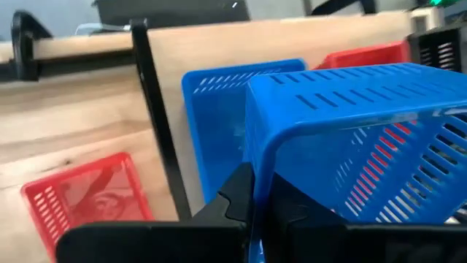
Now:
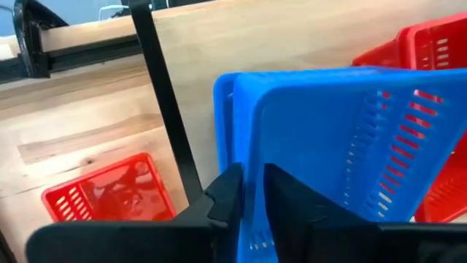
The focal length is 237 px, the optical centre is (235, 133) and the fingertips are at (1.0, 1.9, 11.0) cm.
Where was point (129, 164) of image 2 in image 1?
[108, 164]
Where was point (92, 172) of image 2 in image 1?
[70, 171]
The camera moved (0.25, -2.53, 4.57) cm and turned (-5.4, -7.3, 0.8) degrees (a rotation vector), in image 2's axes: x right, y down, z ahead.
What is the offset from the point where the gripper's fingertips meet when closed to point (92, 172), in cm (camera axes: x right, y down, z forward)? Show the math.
Same point in image 1: (70, 171)
Lens distortion: small
With the camera's turn undone = (70, 171) rotated by (5.4, 7.3, -0.8) degrees = (113, 148)
Disparity in y = 148 - 172 = -24 px
Pixels from centre = 148 - 133 = 15 px
Depth = (focal length * move down - pixels from centre * move ahead) / disparity = (237 * (-2.53) - 15 * 4.57) / (-24) = (-599.61 - 68.55) / (-24) = -668.16 / (-24) = 27.8 cm
Right of the camera: about -16.9 cm
Down from the camera: about 4.7 cm
Offset = (right, down, depth) - fingertips = (-16.9, 4.7, 27.8) - (1.0, 1.9, 11.0) = (-17.9, 2.8, 16.8) cm
Would the fingertips close on that exact spot? no
